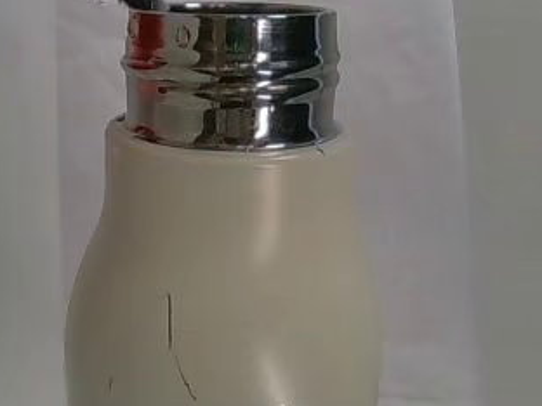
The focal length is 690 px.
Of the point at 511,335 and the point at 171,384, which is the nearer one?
the point at 171,384

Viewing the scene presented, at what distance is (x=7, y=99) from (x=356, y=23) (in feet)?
0.96

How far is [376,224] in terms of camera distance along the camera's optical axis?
0.54 m

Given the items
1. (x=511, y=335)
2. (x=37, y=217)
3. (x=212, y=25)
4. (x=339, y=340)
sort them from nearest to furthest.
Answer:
(x=212, y=25), (x=339, y=340), (x=37, y=217), (x=511, y=335)

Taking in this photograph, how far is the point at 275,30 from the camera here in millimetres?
117

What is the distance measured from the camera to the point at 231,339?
124mm

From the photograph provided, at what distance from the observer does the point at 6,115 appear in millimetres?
385

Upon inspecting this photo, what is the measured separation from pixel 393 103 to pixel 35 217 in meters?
0.29

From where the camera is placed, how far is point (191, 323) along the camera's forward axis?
0.12 metres

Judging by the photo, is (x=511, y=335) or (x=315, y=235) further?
(x=511, y=335)

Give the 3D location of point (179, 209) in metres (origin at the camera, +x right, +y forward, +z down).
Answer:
(-0.016, 0.121, 0.001)

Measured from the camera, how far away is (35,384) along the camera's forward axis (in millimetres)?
409

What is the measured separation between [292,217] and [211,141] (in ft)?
0.07

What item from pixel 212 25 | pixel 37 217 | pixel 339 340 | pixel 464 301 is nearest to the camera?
pixel 212 25

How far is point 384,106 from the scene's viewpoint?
0.55m

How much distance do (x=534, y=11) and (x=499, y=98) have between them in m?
0.10

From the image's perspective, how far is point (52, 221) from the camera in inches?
18.26

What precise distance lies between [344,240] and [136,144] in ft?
0.14

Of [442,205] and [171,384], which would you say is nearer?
[171,384]

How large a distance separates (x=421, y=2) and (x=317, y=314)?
48.0cm

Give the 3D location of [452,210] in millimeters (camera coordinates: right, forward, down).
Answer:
(138, 545, 6)

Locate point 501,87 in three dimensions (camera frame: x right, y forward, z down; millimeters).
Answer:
(256, 804, -130)

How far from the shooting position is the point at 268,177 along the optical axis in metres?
0.12
